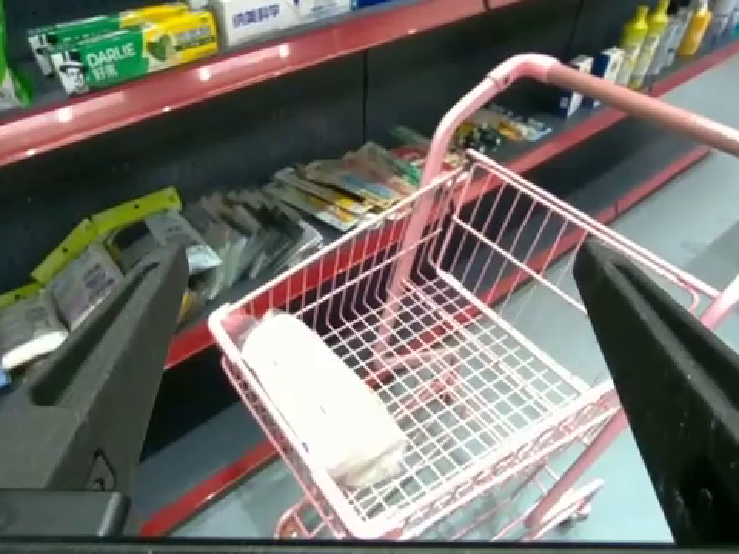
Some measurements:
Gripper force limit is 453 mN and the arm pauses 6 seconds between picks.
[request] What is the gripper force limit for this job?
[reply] The gripper force limit is 453 mN.
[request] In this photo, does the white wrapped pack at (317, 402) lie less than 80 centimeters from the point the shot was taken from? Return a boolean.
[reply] true
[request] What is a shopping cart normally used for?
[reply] It is used to carry goods while shopping in a store.
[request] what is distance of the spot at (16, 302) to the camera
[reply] 85.5 centimeters
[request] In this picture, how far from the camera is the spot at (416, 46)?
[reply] 116.2 centimeters
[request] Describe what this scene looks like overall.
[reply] A gripper's dark jaws frame a view of a store aisle with a pink wire shopping cart that has a white wrapped item in it. Behind the cart are dark shelves with red edges, stocked with toothpaste boxes, small flat packets and bottles. The floor is a pale grey-blue.
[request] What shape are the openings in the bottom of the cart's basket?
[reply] Small squares or rectangles
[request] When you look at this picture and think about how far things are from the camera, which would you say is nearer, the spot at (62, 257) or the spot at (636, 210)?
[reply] the spot at (62, 257)
